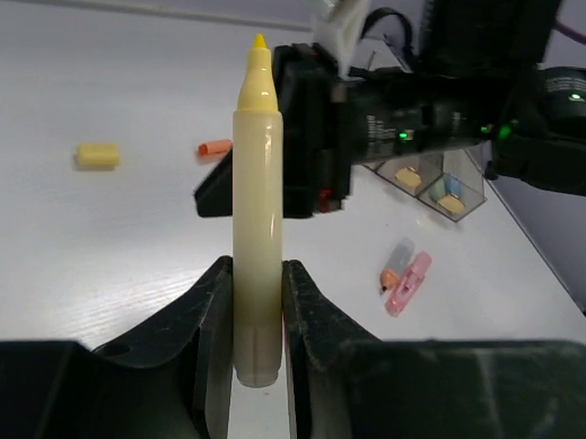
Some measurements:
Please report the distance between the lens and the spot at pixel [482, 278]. Approximately 66 centimeters.
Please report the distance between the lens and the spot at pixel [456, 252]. Approximately 66 centimeters.
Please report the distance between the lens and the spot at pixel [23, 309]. Approximately 36 centimeters.
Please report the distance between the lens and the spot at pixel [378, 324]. Approximately 52 centimeters.
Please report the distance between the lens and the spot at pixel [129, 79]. Approximately 55 centimeters.
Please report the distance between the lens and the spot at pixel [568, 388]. Approximately 3 centimeters.
